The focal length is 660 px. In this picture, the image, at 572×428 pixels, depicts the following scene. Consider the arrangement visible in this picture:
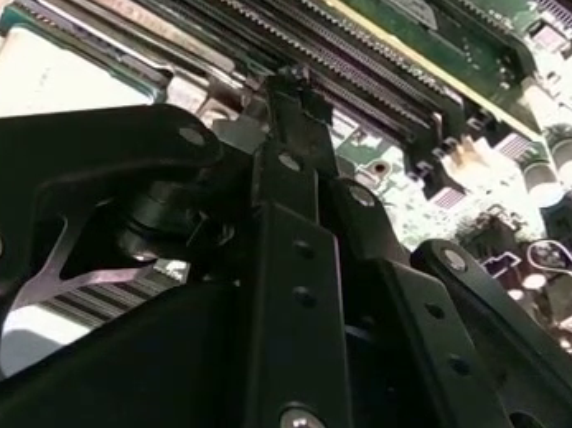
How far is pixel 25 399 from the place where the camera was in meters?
0.064

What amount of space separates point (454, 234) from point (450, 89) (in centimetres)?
5.1

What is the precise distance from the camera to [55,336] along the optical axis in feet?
0.758

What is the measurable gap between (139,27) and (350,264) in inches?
3.06

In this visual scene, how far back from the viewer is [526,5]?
0.140 m

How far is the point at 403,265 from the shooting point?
0.116 metres

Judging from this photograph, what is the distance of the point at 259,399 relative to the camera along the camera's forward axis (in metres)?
0.068

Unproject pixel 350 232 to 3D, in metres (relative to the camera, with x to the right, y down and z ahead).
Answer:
(0.011, 0.003, 0.116)

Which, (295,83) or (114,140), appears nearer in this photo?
(114,140)

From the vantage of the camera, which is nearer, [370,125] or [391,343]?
[391,343]

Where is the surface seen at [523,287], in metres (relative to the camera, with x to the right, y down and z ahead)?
(0.066, 0.020, 0.189)

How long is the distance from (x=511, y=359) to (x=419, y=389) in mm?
28

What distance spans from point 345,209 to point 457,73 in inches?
1.26

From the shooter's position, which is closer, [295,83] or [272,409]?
[272,409]

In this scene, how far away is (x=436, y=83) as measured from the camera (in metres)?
0.155

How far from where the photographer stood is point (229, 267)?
3.92 inches

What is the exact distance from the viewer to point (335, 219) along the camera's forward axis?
121mm

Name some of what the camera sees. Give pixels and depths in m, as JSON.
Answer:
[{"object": "cpu", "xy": [48, 81], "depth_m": 0.152}]
